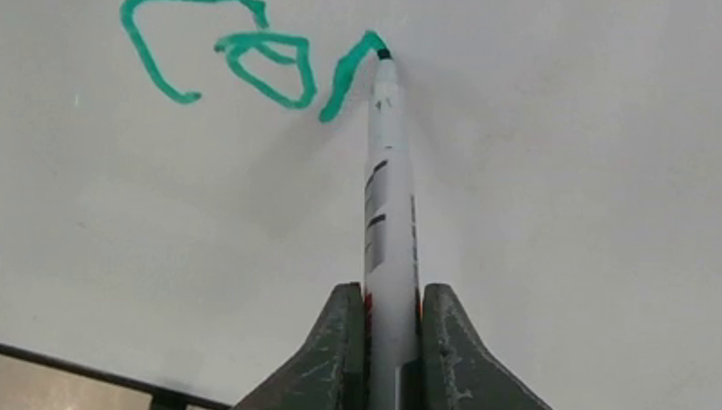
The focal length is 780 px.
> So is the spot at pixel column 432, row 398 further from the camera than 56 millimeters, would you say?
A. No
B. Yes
B. Yes
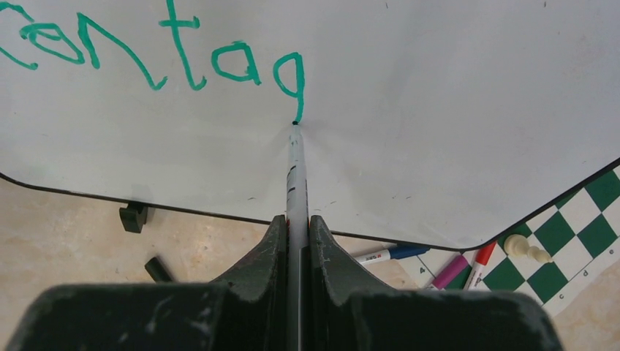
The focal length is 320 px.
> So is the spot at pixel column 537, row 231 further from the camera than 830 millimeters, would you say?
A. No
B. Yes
A. No
